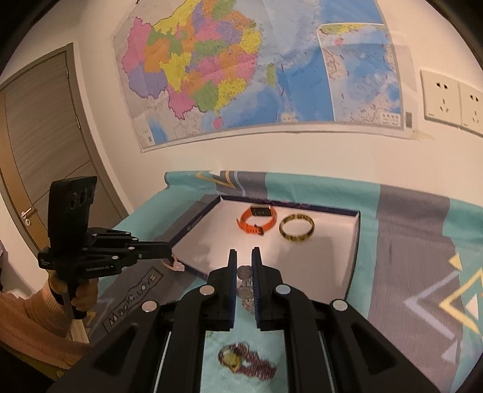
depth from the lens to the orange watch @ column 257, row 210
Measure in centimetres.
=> 35.9
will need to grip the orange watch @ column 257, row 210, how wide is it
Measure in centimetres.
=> 6.9
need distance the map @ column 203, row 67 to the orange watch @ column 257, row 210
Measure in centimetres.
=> 36.6
